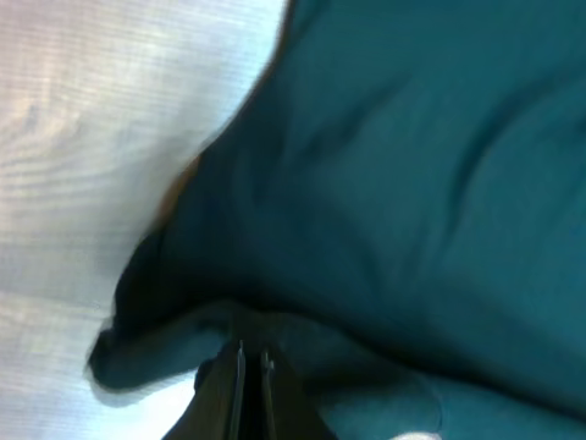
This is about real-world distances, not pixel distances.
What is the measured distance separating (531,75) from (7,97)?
0.336 metres

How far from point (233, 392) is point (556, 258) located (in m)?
0.298

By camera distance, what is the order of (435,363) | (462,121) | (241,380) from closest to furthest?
(241,380), (462,121), (435,363)

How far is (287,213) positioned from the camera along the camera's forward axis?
0.259 metres

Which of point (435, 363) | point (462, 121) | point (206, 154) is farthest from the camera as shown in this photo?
point (435, 363)

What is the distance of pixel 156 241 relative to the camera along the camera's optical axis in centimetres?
25.4

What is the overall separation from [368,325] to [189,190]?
0.154 m

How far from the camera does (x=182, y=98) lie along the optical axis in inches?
9.59

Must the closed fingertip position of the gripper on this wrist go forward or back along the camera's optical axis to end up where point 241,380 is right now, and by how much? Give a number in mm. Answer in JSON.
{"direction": "back", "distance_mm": 20}

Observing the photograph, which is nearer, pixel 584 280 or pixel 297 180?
pixel 297 180

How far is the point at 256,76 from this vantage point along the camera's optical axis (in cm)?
24.9

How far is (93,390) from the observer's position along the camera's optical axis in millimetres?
263

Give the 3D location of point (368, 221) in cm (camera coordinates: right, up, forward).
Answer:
(4.9, -0.1, 26.8)

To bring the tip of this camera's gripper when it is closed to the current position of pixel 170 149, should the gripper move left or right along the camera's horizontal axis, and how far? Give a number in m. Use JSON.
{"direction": "left", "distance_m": 0.069}

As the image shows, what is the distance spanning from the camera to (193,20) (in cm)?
23.7

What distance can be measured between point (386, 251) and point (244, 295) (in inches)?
3.95

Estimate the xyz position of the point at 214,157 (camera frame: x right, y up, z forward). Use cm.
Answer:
(-5.1, 4.0, 25.0)

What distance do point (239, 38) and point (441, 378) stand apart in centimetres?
27.3

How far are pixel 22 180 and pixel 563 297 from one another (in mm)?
377

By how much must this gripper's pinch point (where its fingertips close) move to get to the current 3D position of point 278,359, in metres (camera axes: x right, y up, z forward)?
(0.007, 0.005, -0.013)

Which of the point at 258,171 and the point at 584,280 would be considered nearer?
the point at 258,171

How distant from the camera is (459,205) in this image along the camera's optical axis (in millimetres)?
275

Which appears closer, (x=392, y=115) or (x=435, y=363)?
(x=392, y=115)

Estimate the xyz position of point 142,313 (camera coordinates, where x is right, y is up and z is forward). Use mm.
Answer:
(-101, -62, 256)

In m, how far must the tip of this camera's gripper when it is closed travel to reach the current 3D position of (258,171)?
0.170

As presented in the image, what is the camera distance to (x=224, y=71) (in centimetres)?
24.5

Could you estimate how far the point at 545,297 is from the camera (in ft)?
0.972
